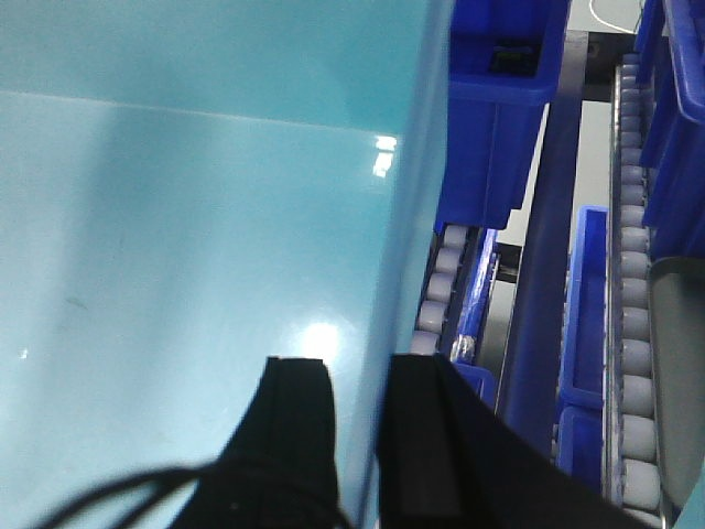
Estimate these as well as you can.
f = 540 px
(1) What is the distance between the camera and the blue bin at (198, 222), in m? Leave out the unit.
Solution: 0.218
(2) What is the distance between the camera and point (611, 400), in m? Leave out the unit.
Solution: 0.450
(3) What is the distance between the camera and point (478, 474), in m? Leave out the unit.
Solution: 0.076
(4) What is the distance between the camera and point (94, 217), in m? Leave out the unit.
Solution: 0.224
